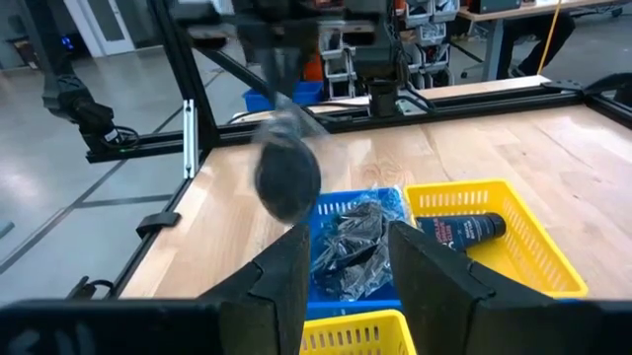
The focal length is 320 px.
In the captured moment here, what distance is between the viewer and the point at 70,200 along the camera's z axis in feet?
7.40

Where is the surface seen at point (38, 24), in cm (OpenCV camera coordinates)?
(-48.4, -26.7, 54.7)

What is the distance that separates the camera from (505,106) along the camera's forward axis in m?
0.60

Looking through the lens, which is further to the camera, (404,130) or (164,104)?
(164,104)

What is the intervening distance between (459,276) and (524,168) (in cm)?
47.2

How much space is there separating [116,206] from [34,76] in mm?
4348

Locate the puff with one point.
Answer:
(287, 177)

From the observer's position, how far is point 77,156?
2929 mm

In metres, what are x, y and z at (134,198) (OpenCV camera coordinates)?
(-1.246, 0.141, 2.163)

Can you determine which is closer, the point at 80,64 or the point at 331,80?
the point at 331,80

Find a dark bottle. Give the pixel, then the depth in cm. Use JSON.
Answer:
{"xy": [462, 232], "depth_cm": 32.4}

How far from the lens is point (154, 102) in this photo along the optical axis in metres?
3.60

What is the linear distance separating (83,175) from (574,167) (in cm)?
312.0

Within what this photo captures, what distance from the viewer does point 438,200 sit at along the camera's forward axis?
365mm

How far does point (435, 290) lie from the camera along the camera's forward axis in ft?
0.24

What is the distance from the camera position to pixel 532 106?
596 mm

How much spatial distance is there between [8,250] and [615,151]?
8.859 ft

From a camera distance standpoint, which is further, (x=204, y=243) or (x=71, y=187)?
(x=71, y=187)

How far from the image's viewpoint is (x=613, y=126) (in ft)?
1.67
